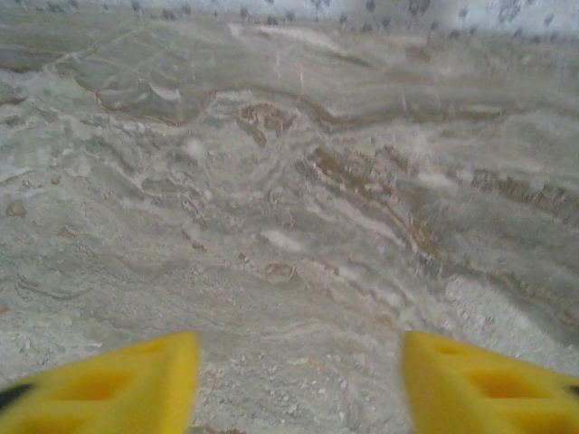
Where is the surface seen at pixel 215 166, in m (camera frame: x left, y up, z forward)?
(0.067, 0.043, 0.303)

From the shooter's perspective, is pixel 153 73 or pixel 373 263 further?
pixel 153 73

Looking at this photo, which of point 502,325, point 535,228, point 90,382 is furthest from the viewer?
point 535,228

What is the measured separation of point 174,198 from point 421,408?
0.247m

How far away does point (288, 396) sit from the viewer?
23.4cm

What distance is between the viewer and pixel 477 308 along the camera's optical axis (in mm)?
278

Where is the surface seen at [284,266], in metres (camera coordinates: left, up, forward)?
(0.007, -0.037, 0.273)

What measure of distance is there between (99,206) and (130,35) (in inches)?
7.67

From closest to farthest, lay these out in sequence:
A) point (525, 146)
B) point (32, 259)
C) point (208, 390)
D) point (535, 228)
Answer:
point (208, 390) → point (32, 259) → point (535, 228) → point (525, 146)

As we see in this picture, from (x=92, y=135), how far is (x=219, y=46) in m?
0.157

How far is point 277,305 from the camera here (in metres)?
0.259

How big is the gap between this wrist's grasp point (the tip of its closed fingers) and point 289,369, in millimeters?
164

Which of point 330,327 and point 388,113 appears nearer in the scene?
point 330,327

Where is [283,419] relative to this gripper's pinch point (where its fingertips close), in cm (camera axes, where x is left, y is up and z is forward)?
(0.8, -9.6, 13.5)

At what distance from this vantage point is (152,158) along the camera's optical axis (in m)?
0.298

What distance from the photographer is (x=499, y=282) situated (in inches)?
11.43

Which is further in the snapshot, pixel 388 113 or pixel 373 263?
pixel 388 113

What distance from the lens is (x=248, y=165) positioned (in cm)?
30.8

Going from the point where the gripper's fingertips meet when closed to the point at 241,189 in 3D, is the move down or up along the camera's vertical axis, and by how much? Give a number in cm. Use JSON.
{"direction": "up", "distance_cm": 5.8}

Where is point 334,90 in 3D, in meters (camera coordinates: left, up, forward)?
(-0.041, 0.128, 0.359)

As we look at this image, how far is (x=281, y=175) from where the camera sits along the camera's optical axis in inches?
12.10

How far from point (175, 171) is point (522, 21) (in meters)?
0.455

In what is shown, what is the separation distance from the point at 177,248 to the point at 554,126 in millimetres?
404

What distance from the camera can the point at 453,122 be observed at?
1.187 ft

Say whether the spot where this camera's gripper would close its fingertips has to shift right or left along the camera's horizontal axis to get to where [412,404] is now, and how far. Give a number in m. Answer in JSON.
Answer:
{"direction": "right", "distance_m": 0.028}

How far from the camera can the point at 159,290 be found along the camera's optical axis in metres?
0.253

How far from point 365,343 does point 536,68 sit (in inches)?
15.50
